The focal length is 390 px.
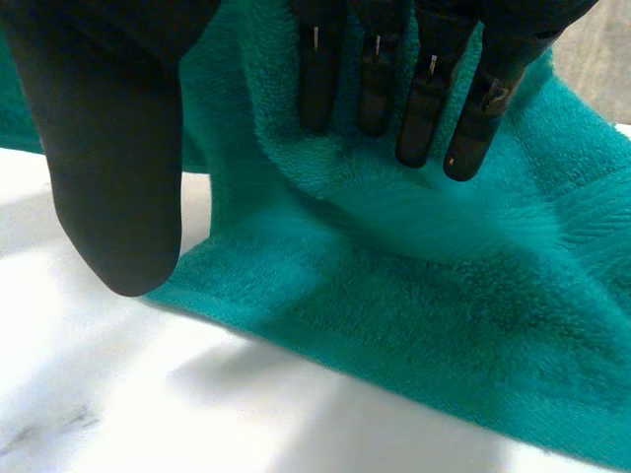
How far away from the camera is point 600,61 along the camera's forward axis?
518 mm
